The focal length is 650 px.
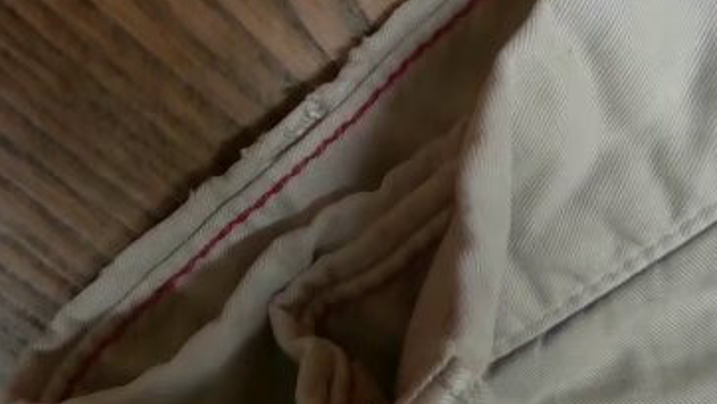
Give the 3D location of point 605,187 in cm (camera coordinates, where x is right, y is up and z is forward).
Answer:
(4.4, 0.3, 11.0)

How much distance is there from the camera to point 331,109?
99 mm

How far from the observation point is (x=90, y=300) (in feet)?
0.314

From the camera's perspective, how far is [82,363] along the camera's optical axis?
9.7 centimetres

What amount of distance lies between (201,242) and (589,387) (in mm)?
74

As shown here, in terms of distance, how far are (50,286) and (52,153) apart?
19 millimetres

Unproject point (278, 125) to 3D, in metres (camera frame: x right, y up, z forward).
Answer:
(-0.012, 0.011, 0.098)

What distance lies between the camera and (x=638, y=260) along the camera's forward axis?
0.114m

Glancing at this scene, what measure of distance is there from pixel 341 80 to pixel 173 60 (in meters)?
0.024

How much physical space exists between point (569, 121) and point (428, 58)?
0.087ft

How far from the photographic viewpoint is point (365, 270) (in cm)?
10.5

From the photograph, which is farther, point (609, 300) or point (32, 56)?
point (609, 300)

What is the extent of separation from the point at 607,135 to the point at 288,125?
55 mm

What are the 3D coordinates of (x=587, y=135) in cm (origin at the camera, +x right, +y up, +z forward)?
(3.9, 1.1, 10.8)

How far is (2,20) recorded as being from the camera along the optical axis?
3.51 inches

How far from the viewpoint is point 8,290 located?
94mm

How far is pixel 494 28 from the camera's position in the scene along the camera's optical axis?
103mm

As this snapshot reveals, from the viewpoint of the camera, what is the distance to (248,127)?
9.7 cm

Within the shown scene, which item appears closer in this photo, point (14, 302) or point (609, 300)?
point (14, 302)
